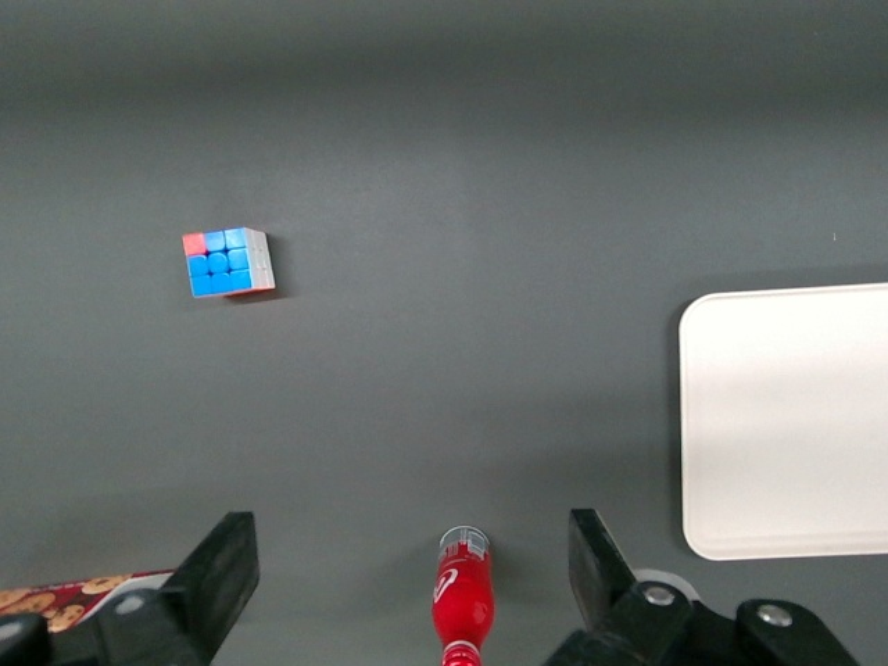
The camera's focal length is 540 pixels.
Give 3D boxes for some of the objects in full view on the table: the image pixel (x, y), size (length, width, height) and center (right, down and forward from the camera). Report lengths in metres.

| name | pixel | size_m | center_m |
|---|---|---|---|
| rubik's cube | [232, 261] | [0.065, 0.056, 0.051] | [-0.194, -0.064, 0.500] |

